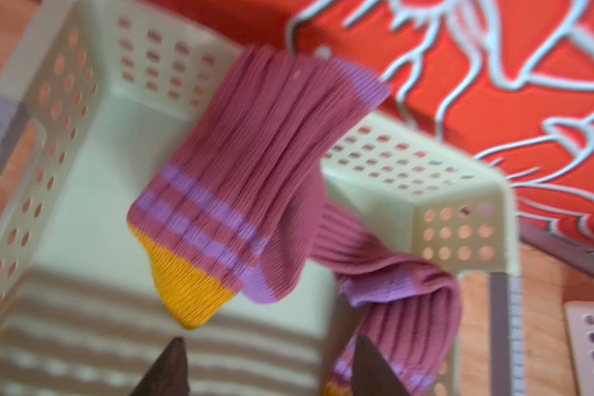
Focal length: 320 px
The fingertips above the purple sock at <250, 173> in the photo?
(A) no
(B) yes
(A)

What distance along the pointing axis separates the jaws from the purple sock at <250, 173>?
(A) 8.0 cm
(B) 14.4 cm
(A)

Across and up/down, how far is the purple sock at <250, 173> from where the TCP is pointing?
0.9 cm to the left and 1.6 cm up

